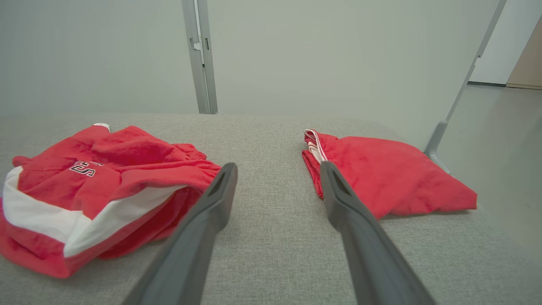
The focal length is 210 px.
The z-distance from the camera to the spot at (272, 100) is 816mm.
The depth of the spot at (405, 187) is 258mm.
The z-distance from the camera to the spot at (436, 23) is 678mm.
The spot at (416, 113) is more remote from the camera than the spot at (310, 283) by 676mm.
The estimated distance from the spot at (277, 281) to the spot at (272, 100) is 703mm.
